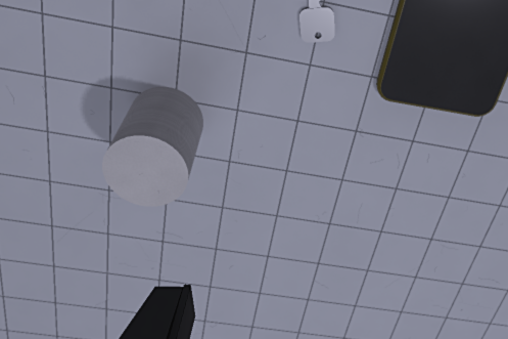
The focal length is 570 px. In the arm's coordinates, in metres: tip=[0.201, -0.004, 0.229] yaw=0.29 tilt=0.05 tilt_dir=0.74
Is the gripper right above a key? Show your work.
Key: pixel (316, 13)
Going straight down, the gripper lands at: (321, 22)
Gap right in the image ~ -0.003 m
Gap up in the image ~ 0.005 m
Image right, in the arm's axes = (cos(yaw), sin(yaw)) = (cos(0.29), sin(0.29)) = (0.958, 0.286)
Image up, in the arm's axes = (-sin(yaw), cos(yaw)) = (-0.286, 0.958)
Move = gap right * image right + gap up * image up = -0.003 * (0.958, 0.286) + 0.005 * (-0.286, 0.958) = (-0.004, 0.004) m
New position = tip + move = (0.201, -0.004) + (-0.004, 0.004) = (0.197, 0.000) m
Length of the move = sqrt((-0.004)**2 + 0.004**2) = 0.006 m
Lined up (within 0.02 m)? 0.006 < 0.02, so yes
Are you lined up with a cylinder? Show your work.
Cylinder: pixel (154, 147)
Going straight down, the gripper lands at: (321, 22)
Gap right in the image ~ -0.089 m
Gap up in the image ~ -0.050 m
Image right, in the arm's axes = (cos(yaw), sin(yaw)) = (cos(0.29), sin(0.29)) = (0.958, 0.286)
Image up, in the arm's axes = (-sin(yaw), cos(yaw)) = (-0.286, 0.958)
Move = gap right * image right + gap up * image up = -0.089 * (0.958, 0.286) + (-0.050) * (-0.286, 0.958) = (-0.071, -0.073) m
New position = tip + move = (0.201, -0.004) + (-0.071, -0.073) = (0.130, -0.077) m
Length of the move = sqrt((-0.071)**2 + (-0.073)**2) = 0.102 m
Lined up (within 0.02 m)? 0.102 >= 0.02, so no
